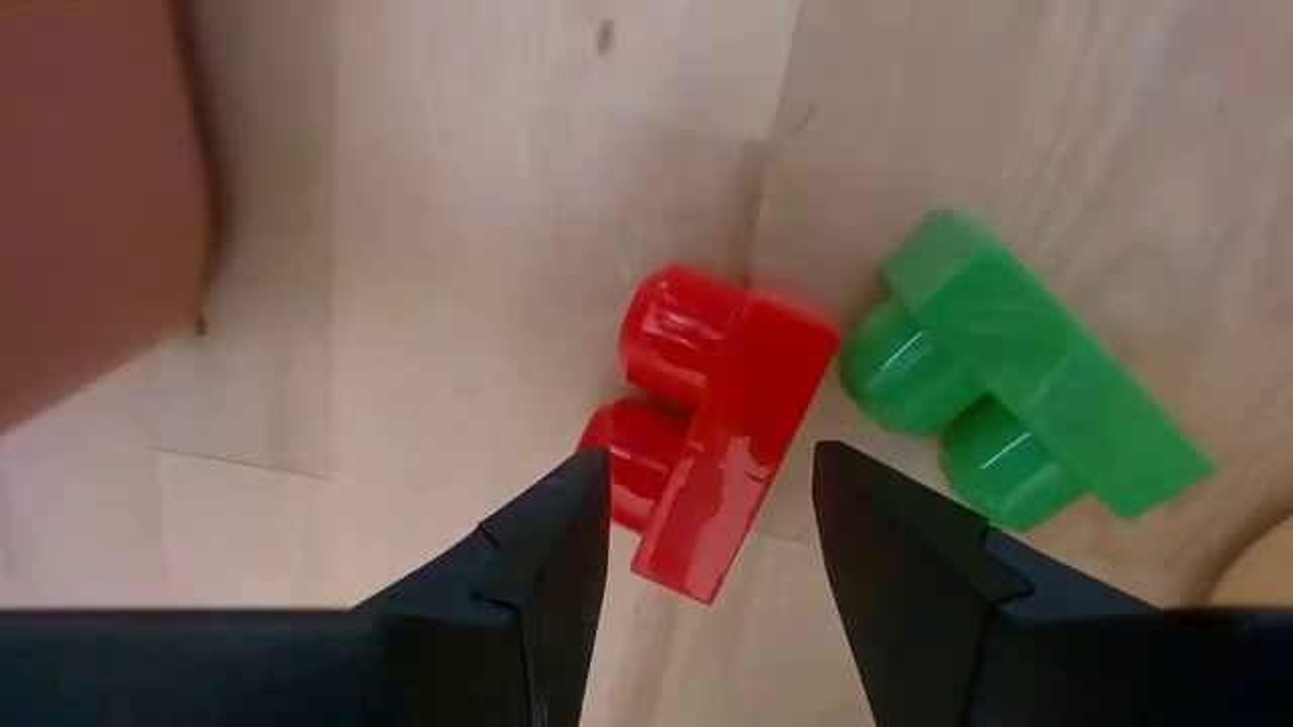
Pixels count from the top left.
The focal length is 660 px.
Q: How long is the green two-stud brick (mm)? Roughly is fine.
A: ~63 mm
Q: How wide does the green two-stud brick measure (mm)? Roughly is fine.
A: ~39 mm
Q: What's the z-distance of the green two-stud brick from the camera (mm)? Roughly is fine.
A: ~117 mm
